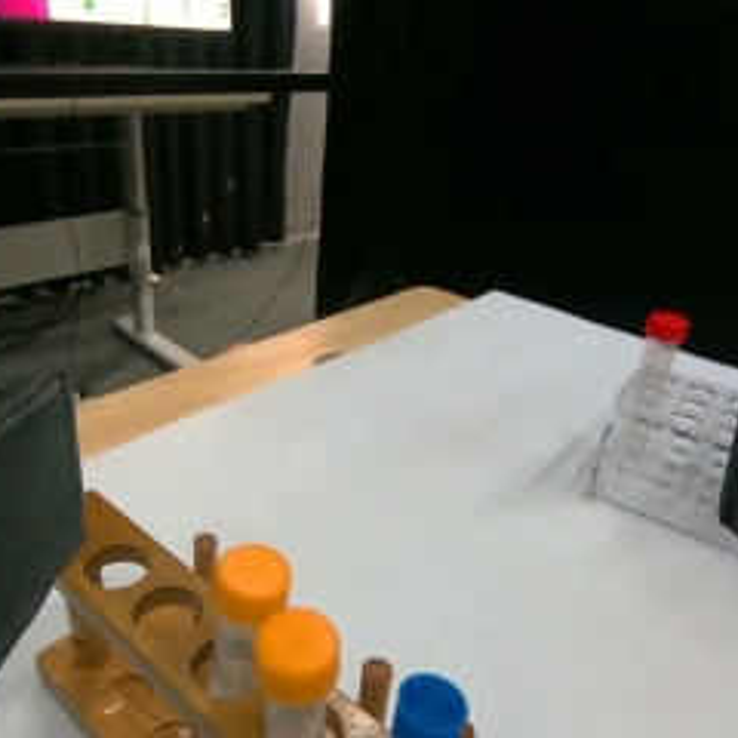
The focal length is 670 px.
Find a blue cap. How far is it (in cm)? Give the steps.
Location: (425, 696)
Edges: (398, 705), (465, 705)
Size in the image = 465 - 398 = 67 px
Real size: about 1.6 cm
Depth = focal length * real size / size in the image = 670 * 1.6 / 67 = 16.0 cm
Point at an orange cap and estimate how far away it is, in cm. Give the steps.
Location: (299, 634)
Edges: (256, 656), (336, 656)
Size in the image = 336 - 256 = 80 px
Real size: about 1.9 cm
Depth = focal length * real size / size in the image = 670 * 1.9 / 80 = 15.9 cm
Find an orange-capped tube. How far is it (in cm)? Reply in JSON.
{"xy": [253, 573], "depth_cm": 18.2}
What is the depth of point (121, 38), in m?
2.00
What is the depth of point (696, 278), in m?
1.10
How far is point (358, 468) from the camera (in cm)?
44.4
